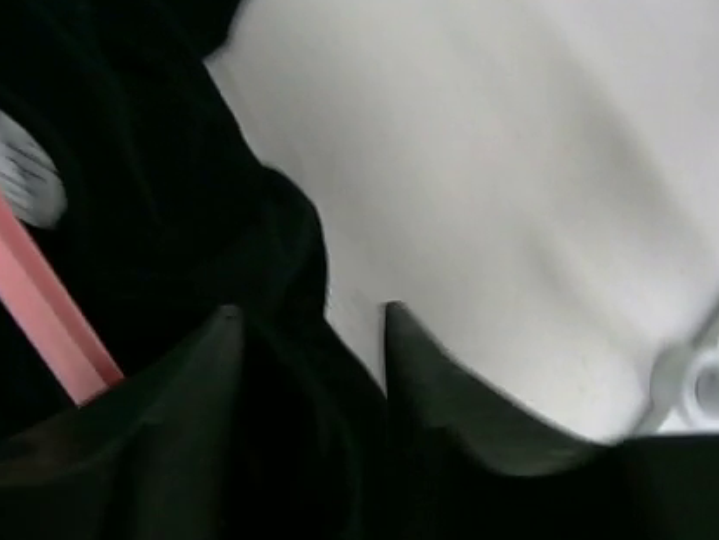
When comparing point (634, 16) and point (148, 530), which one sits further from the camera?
point (634, 16)

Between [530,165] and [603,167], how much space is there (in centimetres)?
5.8

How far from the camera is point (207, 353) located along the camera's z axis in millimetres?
114

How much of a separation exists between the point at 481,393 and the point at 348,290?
12.17 inches

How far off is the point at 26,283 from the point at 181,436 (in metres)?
0.052

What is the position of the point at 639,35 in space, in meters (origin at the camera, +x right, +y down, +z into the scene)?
(0.206, -0.172, 0.500)

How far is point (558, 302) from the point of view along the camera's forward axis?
0.449 m

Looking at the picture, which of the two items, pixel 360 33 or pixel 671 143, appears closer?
pixel 360 33

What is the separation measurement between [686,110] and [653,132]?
0.038m

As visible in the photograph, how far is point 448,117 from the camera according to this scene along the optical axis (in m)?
0.440

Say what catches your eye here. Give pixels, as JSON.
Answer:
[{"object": "white neck label", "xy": [19, 165]}]

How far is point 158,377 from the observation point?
10.2 centimetres

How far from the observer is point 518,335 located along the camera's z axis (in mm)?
437

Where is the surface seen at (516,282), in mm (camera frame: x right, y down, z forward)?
(99, 7, 441)

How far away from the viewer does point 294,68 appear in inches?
16.17

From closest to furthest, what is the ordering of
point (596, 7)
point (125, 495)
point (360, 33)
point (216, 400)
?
point (125, 495) < point (216, 400) < point (360, 33) < point (596, 7)

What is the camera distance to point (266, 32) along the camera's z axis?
1.337 feet

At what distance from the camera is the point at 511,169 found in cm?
45.0
